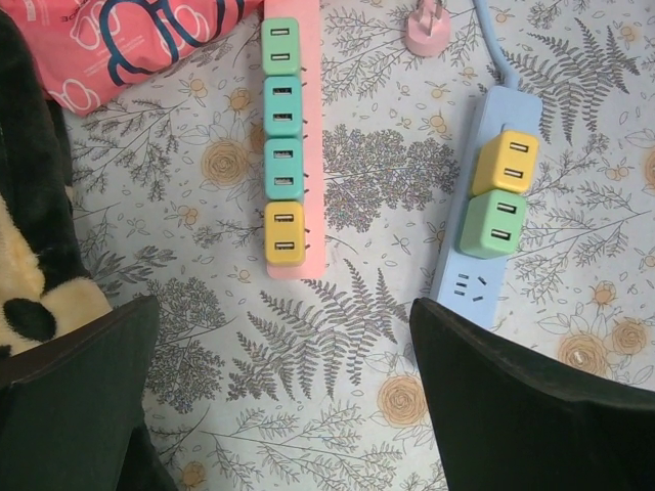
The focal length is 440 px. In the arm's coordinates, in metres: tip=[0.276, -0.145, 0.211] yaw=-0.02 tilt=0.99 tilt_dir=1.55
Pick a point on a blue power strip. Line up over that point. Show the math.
Blue power strip: pixel (470, 286)
Where the gripper would land: (288, 303)
Gap right in the image ≈ 0.134 m
Gap up in the image ≈ 0.012 m
Image right, in the arm's axes = (cos(yaw), sin(yaw)) = (cos(-0.02), sin(-0.02)) = (1.000, -0.020)
Image up, in the arm's axes = (-sin(yaw), cos(yaw)) = (0.020, 1.000)
Move = gap right * image right + gap up * image up = 0.134 * (1.000, -0.020) + 0.012 * (0.020, 1.000) = (0.134, 0.009) m
Target = tip + move = (0.276, -0.145) + (0.134, 0.009) = (0.410, -0.136) m
Distance to move = sqrt(0.134^2 + 0.009^2) = 0.134 m
Lined up before the move (within 0.02 m)? 0.134 >= 0.02, so no
